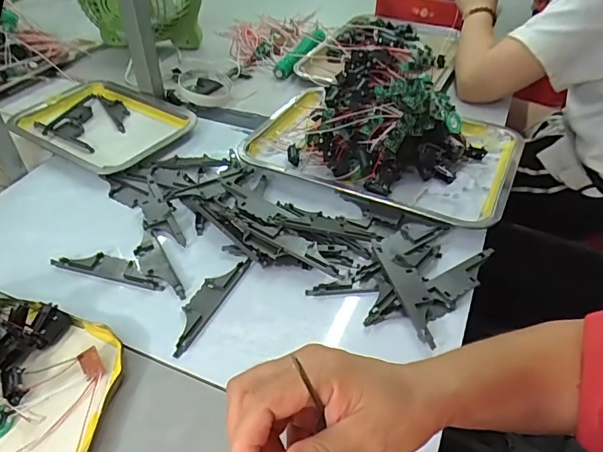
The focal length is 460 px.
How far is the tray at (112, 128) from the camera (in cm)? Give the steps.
Opposite edges: (7, 124), (196, 118)
Real span ≈ 29.5 cm
Span in pixels = sqrt((196 - 7)^2 + (124 - 118)^2) = 189 px
Depth = focal length * real span / span in pixels = 460 * 29.5 / 189 = 71.8 cm
